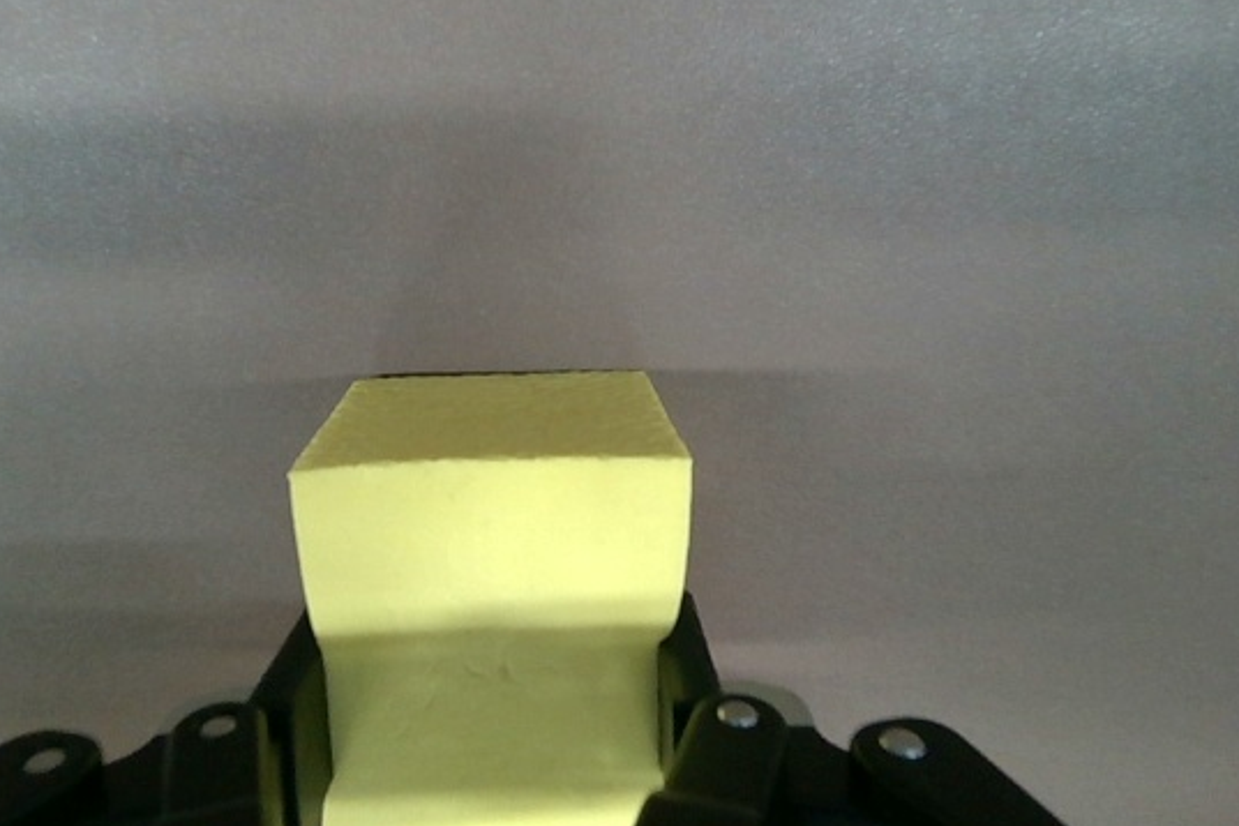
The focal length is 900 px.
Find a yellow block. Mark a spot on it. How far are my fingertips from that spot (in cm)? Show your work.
Where the fingertips would meet: pixel (500, 633), depth ~ 16.4 cm
Yellow block: pixel (490, 522), depth ~ 13.0 cm
Ahead = object depth - fingertip depth = 13.0 - 16.4 = -3.4 cm
Right of the fingertips ~ 0.1 cm
Down from the fingertips ~ -2.8 cm
Distance = sqrt(ahead**2 + right**2 + down**2) = sqrt((-3.4)**2 + 0.1**2 + (-2.8)**2) = 4.4 cm
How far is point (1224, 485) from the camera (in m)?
0.19
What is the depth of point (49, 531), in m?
0.20
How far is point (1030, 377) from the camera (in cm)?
18.6
